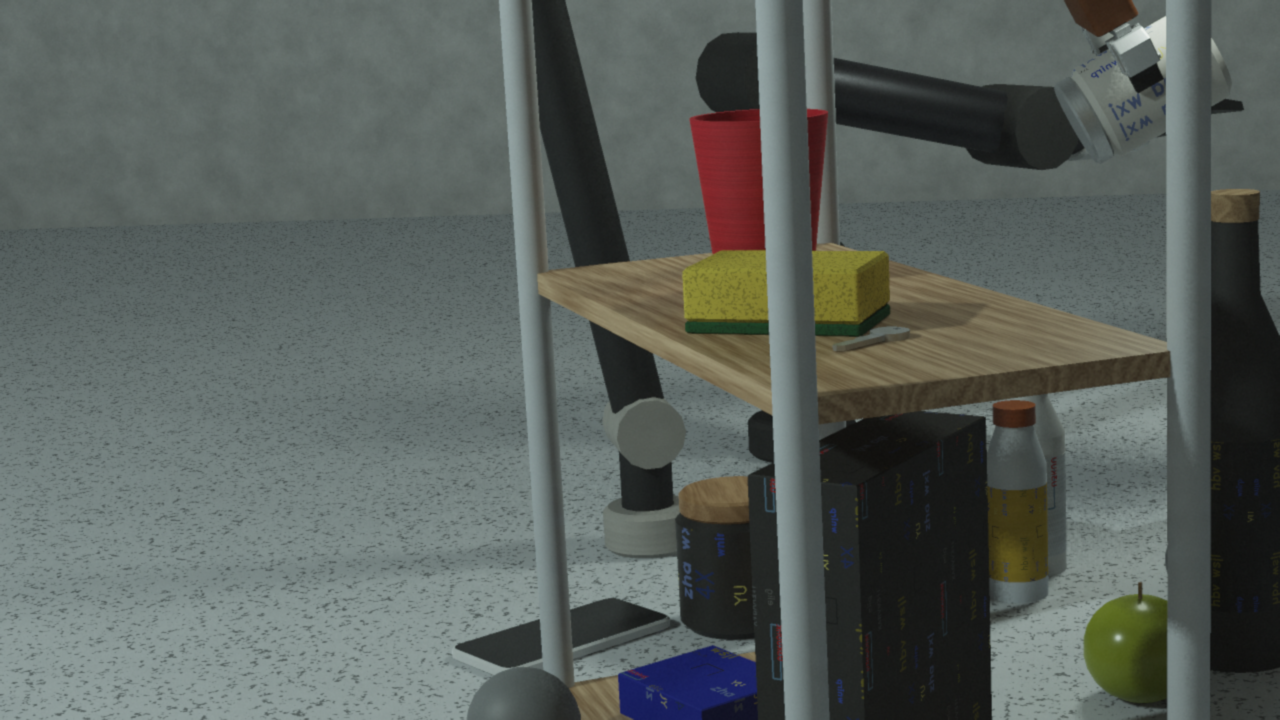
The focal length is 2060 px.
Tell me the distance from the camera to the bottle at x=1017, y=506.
I'd say 1.45 m.
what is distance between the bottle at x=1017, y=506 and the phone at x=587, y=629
Just about 0.31 m.
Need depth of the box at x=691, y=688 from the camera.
1.22 m or so.
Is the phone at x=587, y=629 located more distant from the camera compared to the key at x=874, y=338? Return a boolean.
True
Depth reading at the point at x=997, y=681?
1.31 m or so.
